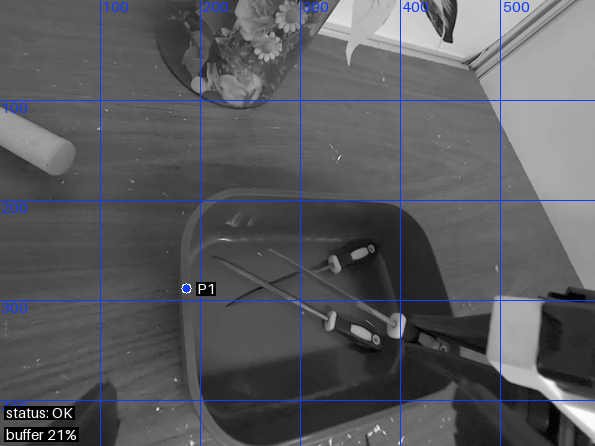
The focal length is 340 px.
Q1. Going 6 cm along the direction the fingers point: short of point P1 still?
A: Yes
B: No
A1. A

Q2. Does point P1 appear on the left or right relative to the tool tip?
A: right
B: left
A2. B

